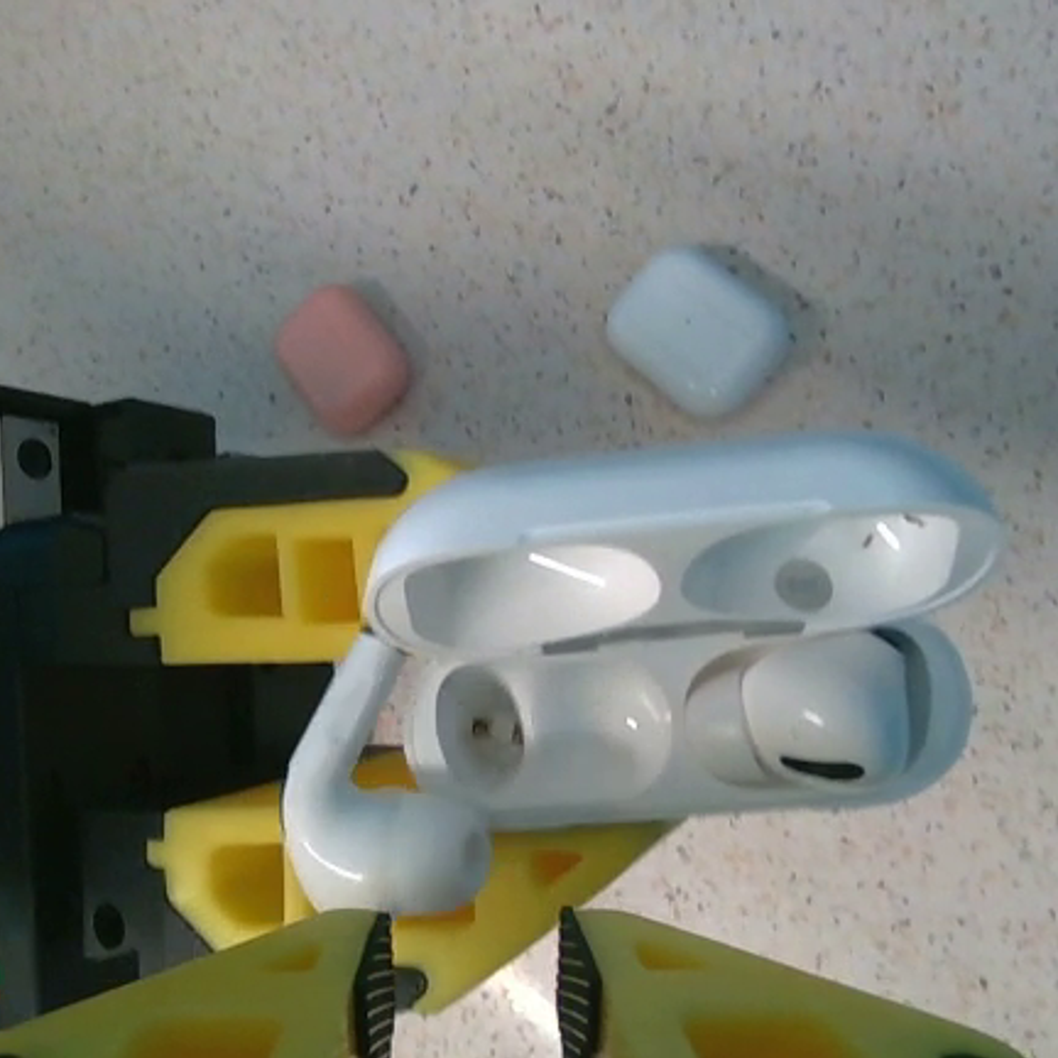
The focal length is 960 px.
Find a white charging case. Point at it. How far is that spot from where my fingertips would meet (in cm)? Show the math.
Where the fingertips would meet: at (473, 953), depth ≈ 9.3 cm
White charging case: at (571, 593), depth ≈ 10.2 cm
Ahead = object depth - fingertip depth = 10.2 - 9.3 = 0.9 cm
Right of the fingertips ≈ 1.1 cm
Down from the fingertips ≈ -3.5 cm
Total distance = sqrt(ahead^2 + right^2 + down^2) = sqrt(0.9^2 + 1.1^2 + (-3.5)^2) = 3.8 cm
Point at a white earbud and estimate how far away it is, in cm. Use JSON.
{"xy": [393, 851], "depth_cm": 10.7}
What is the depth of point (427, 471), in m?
0.114
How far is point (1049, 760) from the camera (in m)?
0.284
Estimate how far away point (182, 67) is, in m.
0.460
